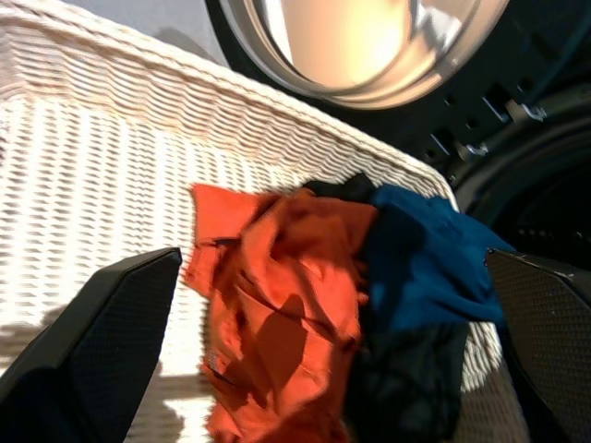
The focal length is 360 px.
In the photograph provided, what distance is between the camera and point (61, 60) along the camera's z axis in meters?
0.199

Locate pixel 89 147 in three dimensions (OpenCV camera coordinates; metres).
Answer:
(-0.128, -0.049, 0.227)

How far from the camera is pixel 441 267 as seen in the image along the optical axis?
11.03 inches

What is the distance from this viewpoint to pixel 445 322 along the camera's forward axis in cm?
28.7

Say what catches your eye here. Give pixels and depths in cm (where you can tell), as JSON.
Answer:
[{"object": "washing machine", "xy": [517, 102], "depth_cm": 31.9}, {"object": "coral garment", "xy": [278, 305]}]

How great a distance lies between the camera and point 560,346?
80 millimetres

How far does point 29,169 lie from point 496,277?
0.775ft

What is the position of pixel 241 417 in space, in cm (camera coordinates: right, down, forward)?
(-3.1, 11.7, 21.8)

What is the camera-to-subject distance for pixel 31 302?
18.9 centimetres

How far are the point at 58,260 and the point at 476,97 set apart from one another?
14.12 inches

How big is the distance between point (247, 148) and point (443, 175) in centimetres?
23.9

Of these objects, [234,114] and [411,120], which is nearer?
[234,114]

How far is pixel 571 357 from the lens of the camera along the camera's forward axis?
0.077 meters

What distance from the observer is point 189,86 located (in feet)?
0.759

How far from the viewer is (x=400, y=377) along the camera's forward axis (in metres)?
0.268

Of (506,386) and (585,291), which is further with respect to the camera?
(506,386)

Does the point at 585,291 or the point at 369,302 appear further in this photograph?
the point at 369,302

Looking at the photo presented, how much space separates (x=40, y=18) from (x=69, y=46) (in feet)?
0.054
